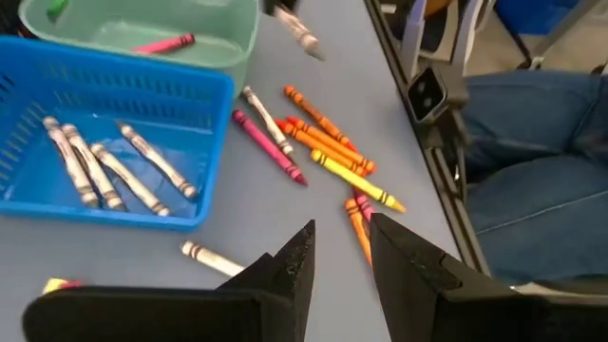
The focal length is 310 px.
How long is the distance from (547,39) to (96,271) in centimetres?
240.4

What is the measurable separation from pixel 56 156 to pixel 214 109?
117 mm

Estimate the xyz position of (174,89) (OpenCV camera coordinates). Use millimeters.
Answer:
(-97, -62, 225)

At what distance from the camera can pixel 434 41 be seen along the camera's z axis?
3.280 ft

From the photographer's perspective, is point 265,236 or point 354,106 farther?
point 354,106

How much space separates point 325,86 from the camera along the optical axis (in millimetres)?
310

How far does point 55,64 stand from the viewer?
0.207 metres

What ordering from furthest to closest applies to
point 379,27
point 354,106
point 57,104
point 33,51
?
point 379,27 > point 354,106 > point 57,104 > point 33,51

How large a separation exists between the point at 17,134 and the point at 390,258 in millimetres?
259

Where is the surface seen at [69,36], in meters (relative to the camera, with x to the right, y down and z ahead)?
(-0.195, -0.113, 0.250)

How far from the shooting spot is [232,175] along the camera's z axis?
0.244 m

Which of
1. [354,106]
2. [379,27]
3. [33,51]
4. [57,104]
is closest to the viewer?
[33,51]

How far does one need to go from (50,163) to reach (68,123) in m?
0.034

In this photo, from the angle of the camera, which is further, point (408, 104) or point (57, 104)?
point (408, 104)

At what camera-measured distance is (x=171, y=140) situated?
0.805ft

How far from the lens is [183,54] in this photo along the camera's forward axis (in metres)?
0.288

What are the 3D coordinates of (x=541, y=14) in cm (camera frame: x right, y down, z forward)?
(145.4, -98.9, 188.8)

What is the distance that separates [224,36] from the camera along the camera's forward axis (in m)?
0.301

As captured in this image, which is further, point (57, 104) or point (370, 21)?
point (370, 21)

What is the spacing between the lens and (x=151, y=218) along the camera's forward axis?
0.161 m

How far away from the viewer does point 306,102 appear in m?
0.286

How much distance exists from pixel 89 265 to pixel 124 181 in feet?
0.192

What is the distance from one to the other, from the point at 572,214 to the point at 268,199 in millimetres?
454
